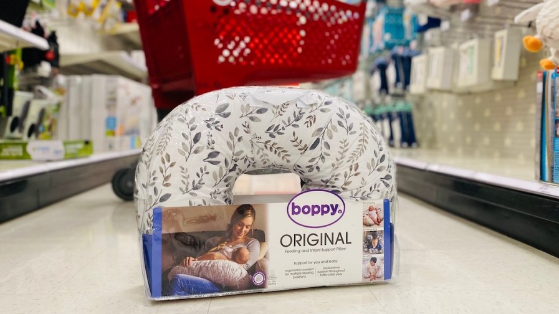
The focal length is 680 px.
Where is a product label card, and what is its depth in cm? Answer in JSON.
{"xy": [267, 245], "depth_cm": 133.3}
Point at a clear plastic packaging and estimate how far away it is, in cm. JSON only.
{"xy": [263, 144], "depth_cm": 136.2}
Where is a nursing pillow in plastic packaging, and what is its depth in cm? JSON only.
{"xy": [260, 144], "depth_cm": 136.3}
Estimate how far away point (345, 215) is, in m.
1.371
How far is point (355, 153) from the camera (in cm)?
137.6
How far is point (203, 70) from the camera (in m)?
2.023
